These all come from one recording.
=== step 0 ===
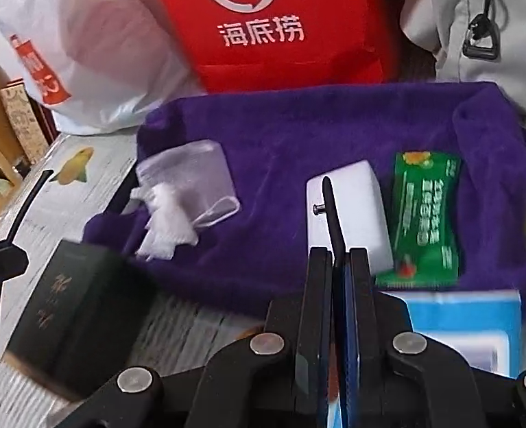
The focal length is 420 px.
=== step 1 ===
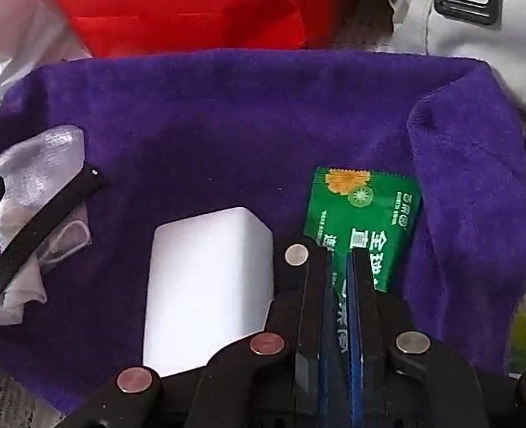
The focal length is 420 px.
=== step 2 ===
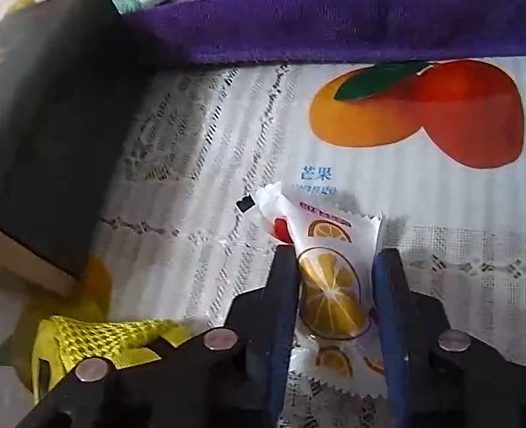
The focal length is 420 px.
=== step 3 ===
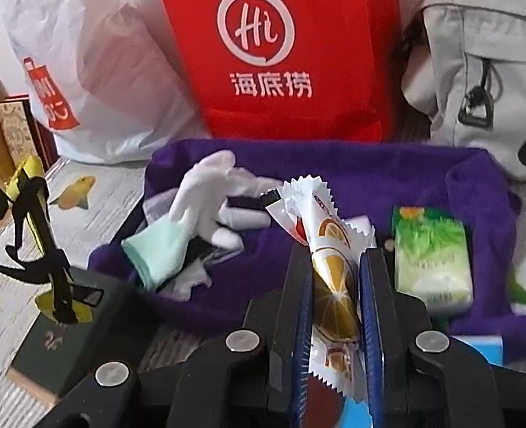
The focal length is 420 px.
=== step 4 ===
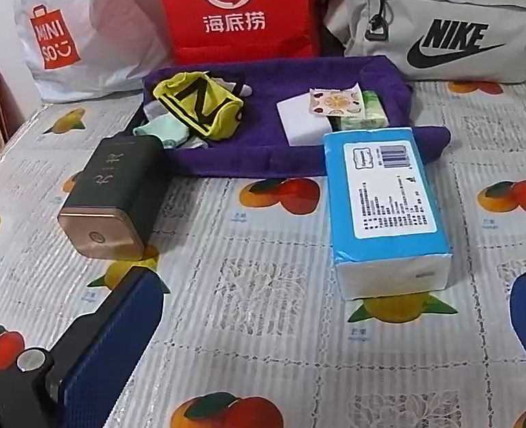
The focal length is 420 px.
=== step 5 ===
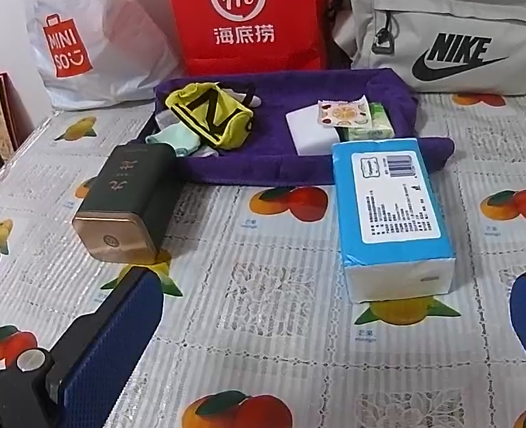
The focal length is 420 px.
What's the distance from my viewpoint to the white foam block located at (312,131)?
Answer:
476 mm
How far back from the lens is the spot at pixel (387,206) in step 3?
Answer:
376 mm
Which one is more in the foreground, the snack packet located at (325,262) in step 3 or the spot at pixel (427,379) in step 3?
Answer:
The spot at pixel (427,379) in step 3
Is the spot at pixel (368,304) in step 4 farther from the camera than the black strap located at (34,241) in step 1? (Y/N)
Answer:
Y
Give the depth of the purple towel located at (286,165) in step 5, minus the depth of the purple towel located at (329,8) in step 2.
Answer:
306 mm
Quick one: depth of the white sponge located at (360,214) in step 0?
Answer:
271 mm
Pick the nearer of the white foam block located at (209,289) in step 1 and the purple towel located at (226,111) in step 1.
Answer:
The white foam block
